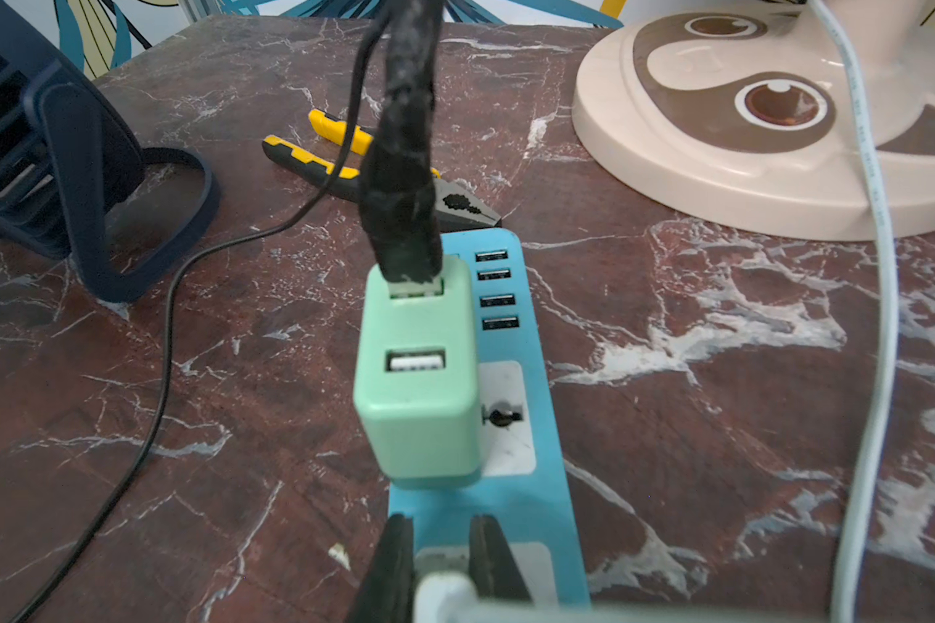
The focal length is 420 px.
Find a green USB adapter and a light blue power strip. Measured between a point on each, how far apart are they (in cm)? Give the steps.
Green USB adapter: pixel (417, 383), depth ≈ 8.7 cm
Light blue power strip: pixel (525, 497), depth ≈ 10.4 cm
Offset across the image ≈ 4.0 cm
Depth offset = 10.4 − 8.7 = 1.7 cm
Distance = √(offset across the image² + depth offset²) = √(4.0² + 1.7²) = 4.3 cm
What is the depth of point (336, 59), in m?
0.39
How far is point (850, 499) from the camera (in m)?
0.13
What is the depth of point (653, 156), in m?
0.21
